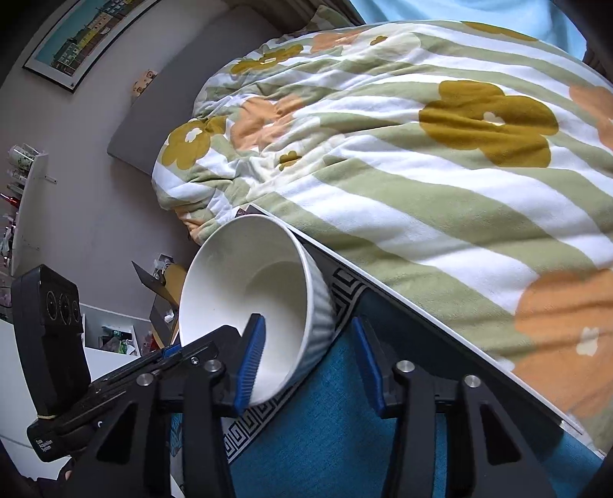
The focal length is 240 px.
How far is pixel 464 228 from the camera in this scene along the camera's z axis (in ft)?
0.82

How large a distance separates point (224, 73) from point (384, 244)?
0.93 metres

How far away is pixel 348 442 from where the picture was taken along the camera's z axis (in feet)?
0.37

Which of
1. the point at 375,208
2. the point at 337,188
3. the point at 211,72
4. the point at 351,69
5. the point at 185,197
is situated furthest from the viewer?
the point at 211,72

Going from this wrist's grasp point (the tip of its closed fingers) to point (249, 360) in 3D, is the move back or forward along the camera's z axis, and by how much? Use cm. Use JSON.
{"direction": "back", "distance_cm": 4.3}

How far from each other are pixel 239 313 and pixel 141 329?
139.5cm

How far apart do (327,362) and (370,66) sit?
0.67 metres

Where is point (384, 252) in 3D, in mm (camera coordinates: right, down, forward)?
(106, -13, 310)

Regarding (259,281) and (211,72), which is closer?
(259,281)

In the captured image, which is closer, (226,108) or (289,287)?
(289,287)

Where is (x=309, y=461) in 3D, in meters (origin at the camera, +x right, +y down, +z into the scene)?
(0.001, 0.138, 0.119)

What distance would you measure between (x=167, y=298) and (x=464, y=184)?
960mm

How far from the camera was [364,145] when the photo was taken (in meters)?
0.38

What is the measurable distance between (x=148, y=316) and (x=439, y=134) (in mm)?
1524

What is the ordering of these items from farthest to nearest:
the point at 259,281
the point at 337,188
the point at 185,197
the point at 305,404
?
the point at 185,197 → the point at 337,188 → the point at 259,281 → the point at 305,404

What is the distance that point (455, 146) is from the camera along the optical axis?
0.955 feet

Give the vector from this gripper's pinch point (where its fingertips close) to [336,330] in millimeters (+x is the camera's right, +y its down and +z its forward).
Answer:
(17, 6, 10)

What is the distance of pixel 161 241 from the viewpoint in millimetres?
1068

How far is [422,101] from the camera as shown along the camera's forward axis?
333mm

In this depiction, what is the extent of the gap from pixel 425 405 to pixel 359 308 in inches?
3.16

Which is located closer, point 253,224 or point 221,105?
point 253,224

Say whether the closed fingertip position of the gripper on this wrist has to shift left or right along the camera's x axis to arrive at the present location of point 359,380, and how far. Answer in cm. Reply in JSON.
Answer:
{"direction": "right", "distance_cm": 2.9}

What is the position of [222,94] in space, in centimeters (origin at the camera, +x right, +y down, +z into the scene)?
(-33.2, -65.2, 70.0)

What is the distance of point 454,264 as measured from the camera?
0.25 m

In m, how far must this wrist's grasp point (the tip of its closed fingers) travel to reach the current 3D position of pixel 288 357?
0.03

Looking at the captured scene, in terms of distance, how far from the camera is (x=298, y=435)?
0.13 m

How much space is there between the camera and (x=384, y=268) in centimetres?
30.8
